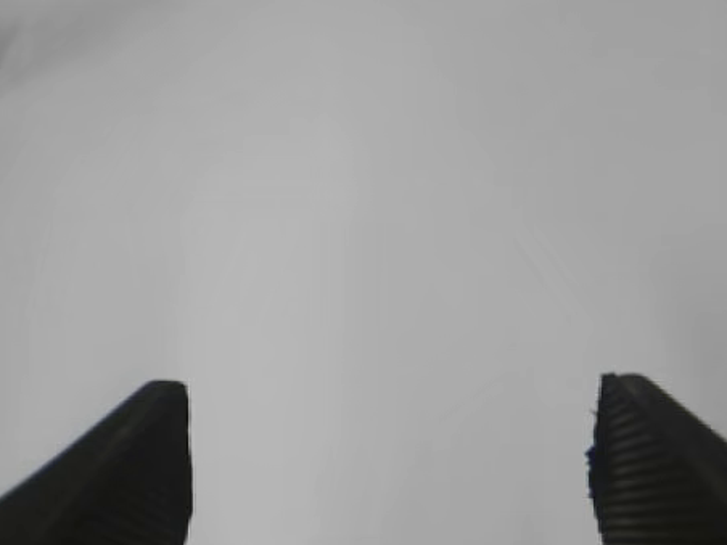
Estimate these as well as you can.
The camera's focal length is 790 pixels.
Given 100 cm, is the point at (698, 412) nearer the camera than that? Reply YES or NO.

YES

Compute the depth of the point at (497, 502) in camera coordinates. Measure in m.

0.357 m

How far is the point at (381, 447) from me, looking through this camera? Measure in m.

0.371 m

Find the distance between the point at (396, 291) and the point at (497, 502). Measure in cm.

12.3 cm

